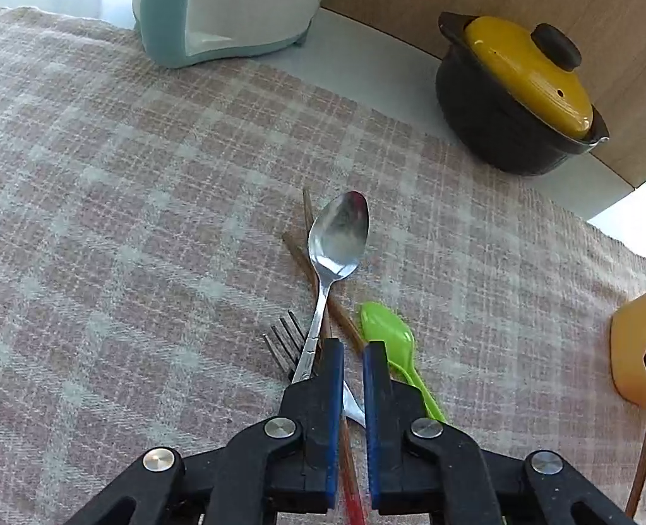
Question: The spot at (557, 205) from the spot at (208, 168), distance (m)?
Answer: Roughly 0.317 metres in a straight line.

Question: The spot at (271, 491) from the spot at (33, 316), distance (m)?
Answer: Roughly 0.171 metres in a straight line.

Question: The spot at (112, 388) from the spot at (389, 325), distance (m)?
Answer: Roughly 0.150 metres in a straight line.

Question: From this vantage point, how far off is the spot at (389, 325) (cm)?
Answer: Maybe 21.1 centimetres.

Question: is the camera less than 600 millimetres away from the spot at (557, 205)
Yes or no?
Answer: yes

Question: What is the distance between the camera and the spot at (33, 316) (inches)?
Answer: Looks like 6.3 inches.

